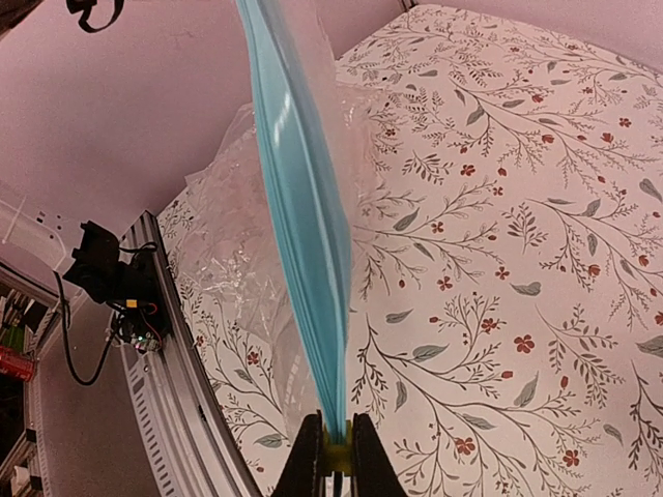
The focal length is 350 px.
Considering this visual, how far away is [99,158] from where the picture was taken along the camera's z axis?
54.0 centimetres

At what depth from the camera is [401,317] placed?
12.48 inches

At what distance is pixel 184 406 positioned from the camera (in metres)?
0.371

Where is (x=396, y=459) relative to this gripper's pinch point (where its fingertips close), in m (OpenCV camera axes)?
(0.051, 0.123, 0.160)

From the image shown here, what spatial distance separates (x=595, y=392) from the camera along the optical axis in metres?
0.207

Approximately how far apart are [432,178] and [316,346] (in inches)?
13.24

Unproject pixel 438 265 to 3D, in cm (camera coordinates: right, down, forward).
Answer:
(10.1, 1.8, 32.6)

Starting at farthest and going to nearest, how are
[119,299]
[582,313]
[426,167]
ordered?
[119,299]
[426,167]
[582,313]

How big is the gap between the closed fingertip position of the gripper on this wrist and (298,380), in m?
0.250

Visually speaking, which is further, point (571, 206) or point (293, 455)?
point (571, 206)

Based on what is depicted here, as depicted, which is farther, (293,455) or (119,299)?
(119,299)

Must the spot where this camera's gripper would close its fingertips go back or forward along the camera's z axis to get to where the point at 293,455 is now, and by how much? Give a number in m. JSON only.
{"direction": "back", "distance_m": 0.023}

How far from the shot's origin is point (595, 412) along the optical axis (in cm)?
20.0

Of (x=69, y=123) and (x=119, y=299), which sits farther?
(x=69, y=123)

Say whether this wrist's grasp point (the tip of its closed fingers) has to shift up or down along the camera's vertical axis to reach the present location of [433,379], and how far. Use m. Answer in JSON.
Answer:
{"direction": "down", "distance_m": 0.059}

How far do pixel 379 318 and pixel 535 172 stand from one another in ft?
0.731

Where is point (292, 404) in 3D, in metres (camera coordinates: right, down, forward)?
(-0.039, 0.152, 0.317)

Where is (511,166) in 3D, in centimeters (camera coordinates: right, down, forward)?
(19.2, -8.7, 34.1)

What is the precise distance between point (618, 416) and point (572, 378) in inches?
2.11

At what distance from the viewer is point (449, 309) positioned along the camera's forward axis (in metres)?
0.301

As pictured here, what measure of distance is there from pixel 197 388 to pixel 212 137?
467mm

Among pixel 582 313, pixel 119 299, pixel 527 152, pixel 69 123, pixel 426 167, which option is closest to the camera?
pixel 582 313

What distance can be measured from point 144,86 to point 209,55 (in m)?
0.129

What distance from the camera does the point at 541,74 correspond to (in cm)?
38.5

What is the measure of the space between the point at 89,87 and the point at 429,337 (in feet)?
2.081

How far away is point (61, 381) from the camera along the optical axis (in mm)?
521

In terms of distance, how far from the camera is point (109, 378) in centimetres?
45.6
